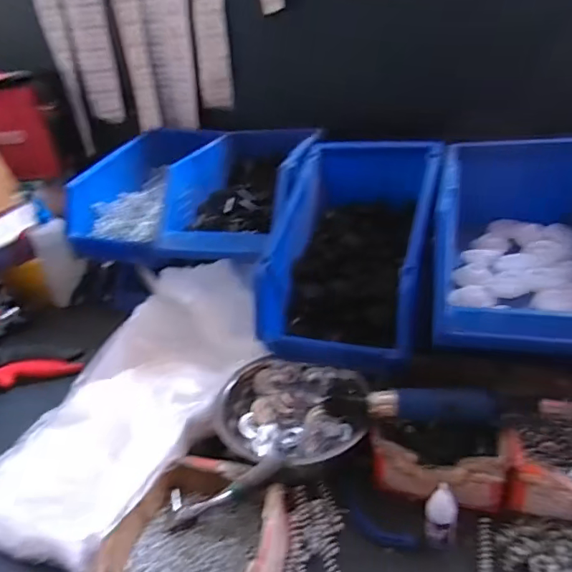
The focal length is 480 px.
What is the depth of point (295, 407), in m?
0.572
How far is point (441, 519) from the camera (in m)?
0.470
